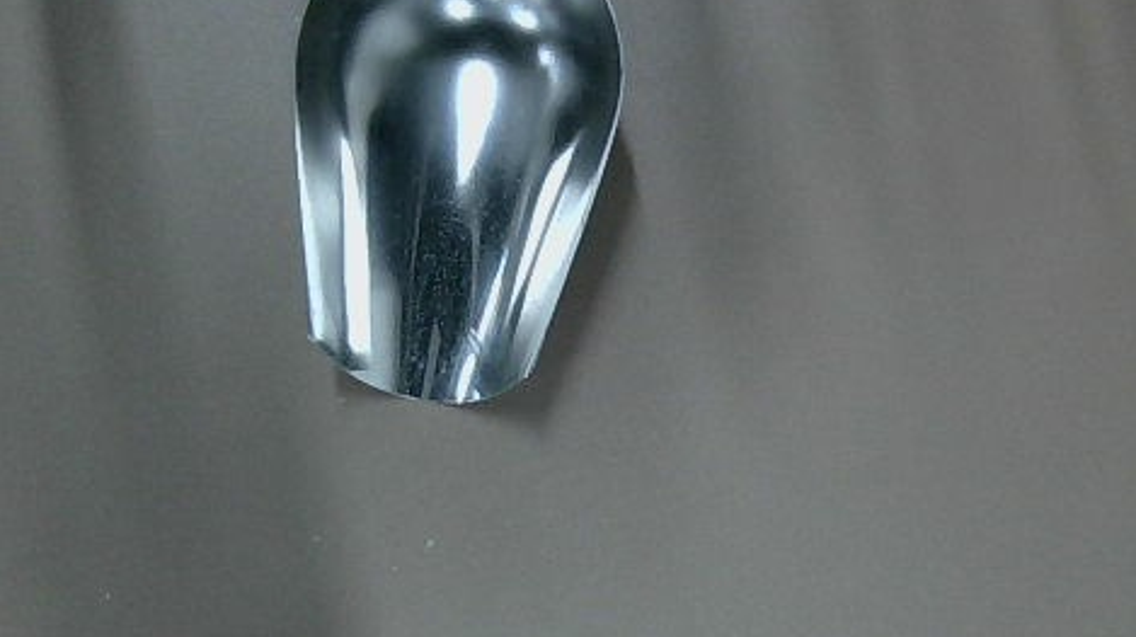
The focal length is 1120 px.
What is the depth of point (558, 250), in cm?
35.0
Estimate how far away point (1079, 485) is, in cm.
38.3
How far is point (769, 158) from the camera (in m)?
0.380
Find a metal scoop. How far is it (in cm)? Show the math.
Location: (459, 64)
Opposite edges: (296, 107), (618, 107)
Size in the image = 618 - 296 = 322 px
Real size ≈ 9.9 cm
Depth = focal length * real size / size in the image = 1120 * 9.9 / 322 = 34.4 cm
